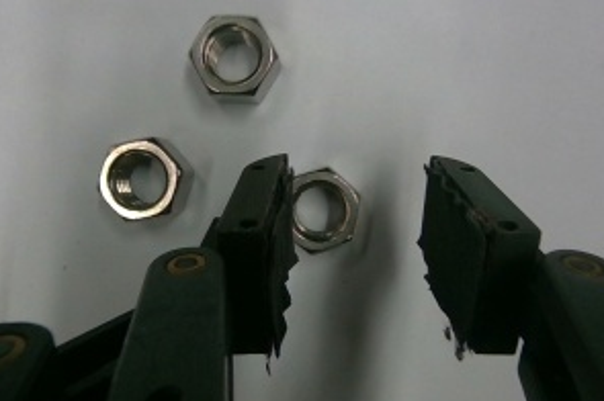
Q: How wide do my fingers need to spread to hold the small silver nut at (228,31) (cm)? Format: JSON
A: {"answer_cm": 2}
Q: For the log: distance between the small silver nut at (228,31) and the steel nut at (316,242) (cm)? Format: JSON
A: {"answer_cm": 6}
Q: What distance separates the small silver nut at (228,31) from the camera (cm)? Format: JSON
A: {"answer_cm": 12}
